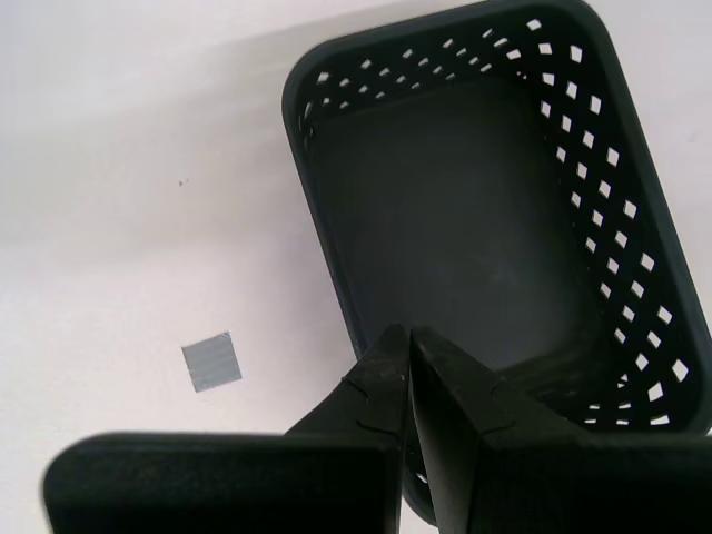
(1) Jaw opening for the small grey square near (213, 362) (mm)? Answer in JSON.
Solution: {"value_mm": 25}
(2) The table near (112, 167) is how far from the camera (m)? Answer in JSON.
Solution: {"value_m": 0.210}
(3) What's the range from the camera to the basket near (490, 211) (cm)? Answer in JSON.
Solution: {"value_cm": 22.3}
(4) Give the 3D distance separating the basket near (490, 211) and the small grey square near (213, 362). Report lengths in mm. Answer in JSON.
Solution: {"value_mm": 156}
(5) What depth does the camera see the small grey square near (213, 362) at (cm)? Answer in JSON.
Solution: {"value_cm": 21.0}
